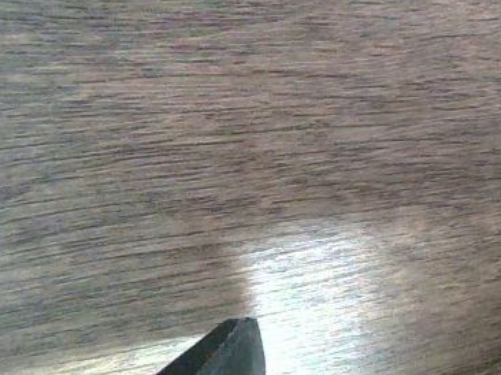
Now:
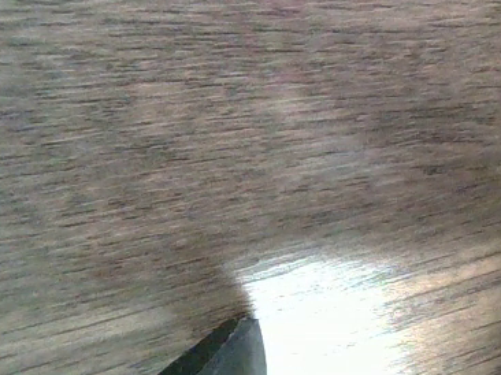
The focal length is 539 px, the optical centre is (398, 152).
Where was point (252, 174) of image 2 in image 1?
[465, 269]
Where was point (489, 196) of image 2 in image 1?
out of view
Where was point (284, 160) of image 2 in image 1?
[487, 258]
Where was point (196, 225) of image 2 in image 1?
[423, 307]
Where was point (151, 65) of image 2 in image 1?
[408, 193]
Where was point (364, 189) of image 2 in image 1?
out of view
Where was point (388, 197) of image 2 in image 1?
out of view
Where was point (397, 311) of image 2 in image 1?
out of view
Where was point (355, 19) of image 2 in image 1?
out of view
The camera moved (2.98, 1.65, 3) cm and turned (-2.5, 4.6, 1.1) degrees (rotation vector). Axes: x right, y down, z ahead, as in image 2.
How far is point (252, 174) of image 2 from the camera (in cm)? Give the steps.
Same point in image 1: (465, 269)
Lens distortion: small
Without the rotation = (465, 269) rotated by (2.5, -4.6, -1.1) degrees = (423, 243)
Shift in x = 423 - 252 = 171 px
Pixels from centre = 423 - 398 = 25 px
Depth = (focal length * move right - pixels from centre * move ahead) / shift = (539 * 2.98 - 25 * 3) / 171 = (1606.22 - 75) / 171 = 1531.22 / 171 = 9.0 cm
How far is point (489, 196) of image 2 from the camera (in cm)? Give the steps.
Same point in image 1: out of view, so can't triangulate
Estimated depth ~ 11.0 cm
